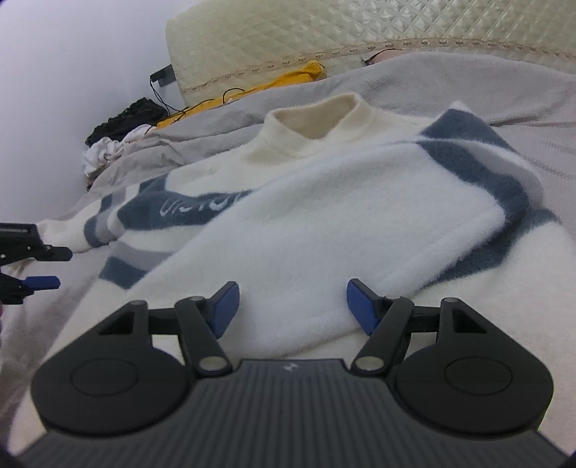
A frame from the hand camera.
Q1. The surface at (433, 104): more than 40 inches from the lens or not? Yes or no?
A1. no

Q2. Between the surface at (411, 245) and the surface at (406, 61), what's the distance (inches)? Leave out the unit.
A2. 17.6

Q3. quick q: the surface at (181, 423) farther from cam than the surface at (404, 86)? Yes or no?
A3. no

